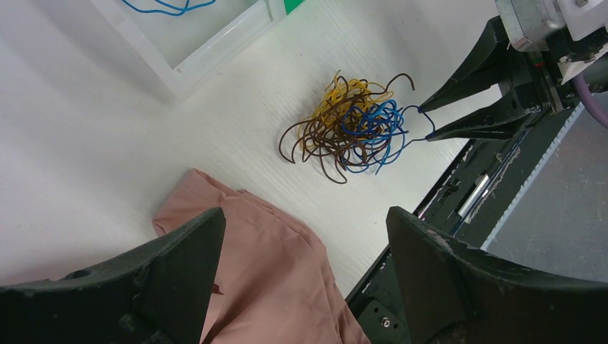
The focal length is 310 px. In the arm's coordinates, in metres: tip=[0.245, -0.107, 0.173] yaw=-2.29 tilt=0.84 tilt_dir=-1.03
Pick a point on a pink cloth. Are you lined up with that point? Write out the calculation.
Pink cloth: at (282, 306)
Where the gripper would land if it went straight down: (252, 177)
Error right in the picture ~ 0.022 m
Error up in the picture ~ -0.123 m
Picture right, in the arm's axes = (cos(yaw), sin(yaw)) = (cos(-2.29), sin(-2.29)) = (-0.659, -0.752)
Picture up, in the arm's axes = (-sin(yaw), cos(yaw)) = (0.752, -0.659)
Move = error right * picture right + error up * picture up = 0.022 * (-0.659, -0.752) + (-0.123) * (0.752, -0.659) = (-0.107, 0.065) m
Goal = tip + move = (0.245, -0.107) + (-0.107, 0.065) = (0.138, -0.042) m
Length of the move = sqrt((-0.107)**2 + 0.065**2) = 0.125 m
Lined up (within 0.02 m)? 0.125 >= 0.02, so no
